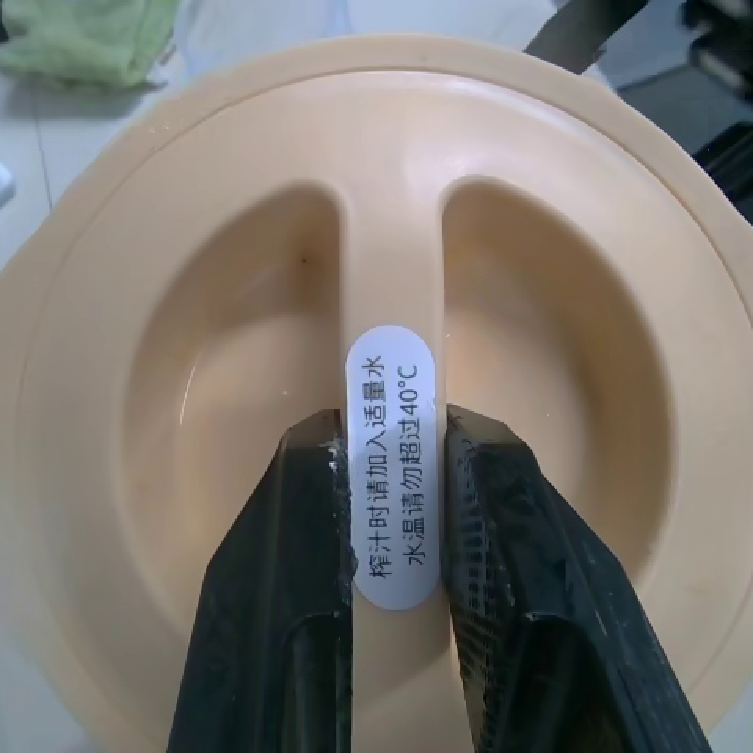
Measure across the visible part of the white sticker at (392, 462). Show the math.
Real span ≈ 4.1 cm
Edges: (388, 326), (398, 608)
Span in the image = √((398 − 388)² + (608 − 326)²) = 282 px
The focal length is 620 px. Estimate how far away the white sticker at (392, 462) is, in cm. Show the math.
Distance = focal length × real span / span in the image = 620 × 4.1 / 282 = 9.0 cm
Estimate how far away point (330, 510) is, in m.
0.069
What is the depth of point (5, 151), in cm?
46.4
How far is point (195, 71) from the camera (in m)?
0.460
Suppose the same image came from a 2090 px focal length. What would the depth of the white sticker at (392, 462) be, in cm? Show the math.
Distance = focal length × real span / span in the image = 2090 × 4.1 / 282 = 30.4 cm
